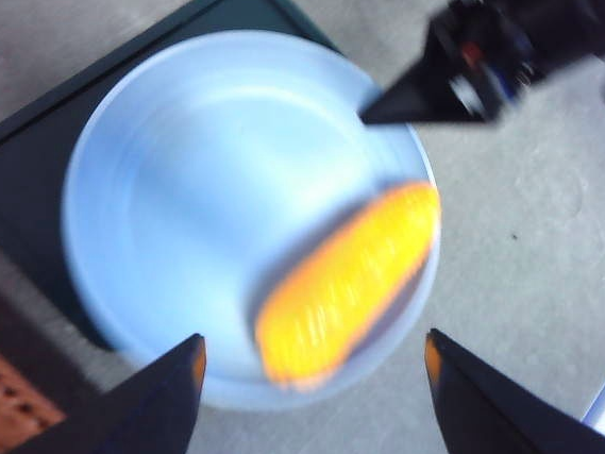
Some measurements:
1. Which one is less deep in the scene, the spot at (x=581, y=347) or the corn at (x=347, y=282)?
The corn at (x=347, y=282).
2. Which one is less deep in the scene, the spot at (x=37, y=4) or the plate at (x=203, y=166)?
The plate at (x=203, y=166).
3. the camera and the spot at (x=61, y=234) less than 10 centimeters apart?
No.
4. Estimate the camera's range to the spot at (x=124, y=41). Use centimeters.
35.3 centimeters.
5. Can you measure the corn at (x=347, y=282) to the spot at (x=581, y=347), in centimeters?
23.3 centimeters.
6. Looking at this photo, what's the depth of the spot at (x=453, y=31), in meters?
0.275 meters.
